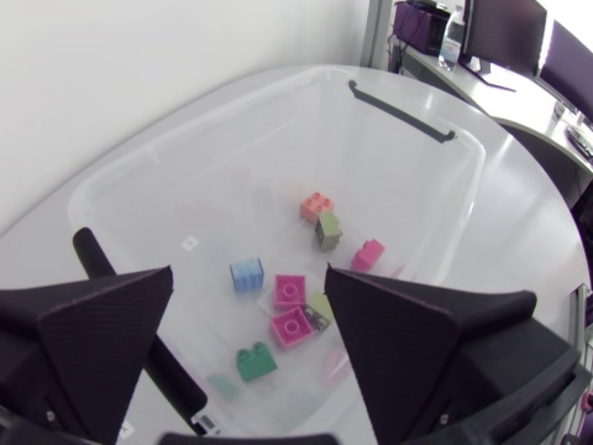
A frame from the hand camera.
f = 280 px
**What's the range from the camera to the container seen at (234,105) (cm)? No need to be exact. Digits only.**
20

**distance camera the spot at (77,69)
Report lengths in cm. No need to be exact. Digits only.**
28

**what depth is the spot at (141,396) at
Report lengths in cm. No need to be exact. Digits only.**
20

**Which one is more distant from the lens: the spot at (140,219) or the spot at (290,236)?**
spot at (290,236)

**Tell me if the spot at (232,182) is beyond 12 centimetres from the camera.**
yes

